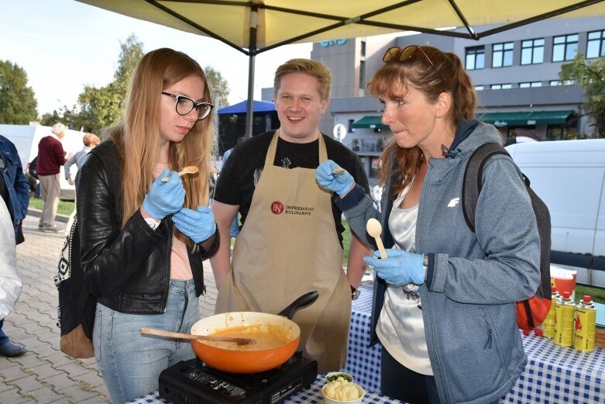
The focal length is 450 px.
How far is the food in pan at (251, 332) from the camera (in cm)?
139.8
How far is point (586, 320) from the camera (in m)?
2.131
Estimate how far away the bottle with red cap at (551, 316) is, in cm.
229.7
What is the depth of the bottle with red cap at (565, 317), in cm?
219.9
